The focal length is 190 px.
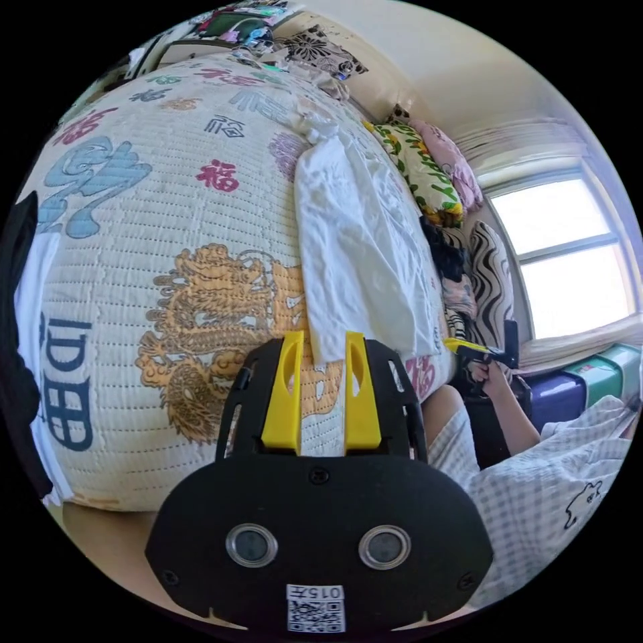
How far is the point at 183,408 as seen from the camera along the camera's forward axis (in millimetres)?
96

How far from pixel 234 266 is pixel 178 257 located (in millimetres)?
49

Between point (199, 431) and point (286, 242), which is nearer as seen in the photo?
point (199, 431)

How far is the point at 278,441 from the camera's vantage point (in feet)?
0.199

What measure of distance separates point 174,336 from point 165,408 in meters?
0.049

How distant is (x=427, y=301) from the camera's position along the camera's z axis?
483 millimetres

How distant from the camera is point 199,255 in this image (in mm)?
127

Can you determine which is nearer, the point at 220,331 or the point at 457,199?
the point at 220,331

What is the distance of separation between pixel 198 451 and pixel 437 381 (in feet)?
1.850

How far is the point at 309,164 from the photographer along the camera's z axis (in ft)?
0.784

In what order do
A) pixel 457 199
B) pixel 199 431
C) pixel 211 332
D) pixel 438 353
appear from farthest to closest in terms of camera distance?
pixel 457 199 → pixel 438 353 → pixel 211 332 → pixel 199 431

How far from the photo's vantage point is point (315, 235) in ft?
0.715

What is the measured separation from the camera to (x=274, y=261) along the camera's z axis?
0.576 feet

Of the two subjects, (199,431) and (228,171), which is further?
(228,171)

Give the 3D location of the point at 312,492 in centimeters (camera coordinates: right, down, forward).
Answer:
(-0.3, 4.6, 4.1)

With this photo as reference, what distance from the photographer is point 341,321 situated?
217mm

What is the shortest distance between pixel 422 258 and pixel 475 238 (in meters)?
0.746

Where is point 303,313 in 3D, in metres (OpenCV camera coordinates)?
(-0.021, -0.016, 0.191)

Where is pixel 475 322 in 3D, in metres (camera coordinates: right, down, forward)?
(0.706, -0.031, 0.714)

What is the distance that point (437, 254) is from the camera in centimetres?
72.3

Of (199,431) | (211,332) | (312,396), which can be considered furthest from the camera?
(312,396)

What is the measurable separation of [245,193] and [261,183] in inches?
1.30

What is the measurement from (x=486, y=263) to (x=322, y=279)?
1.075m
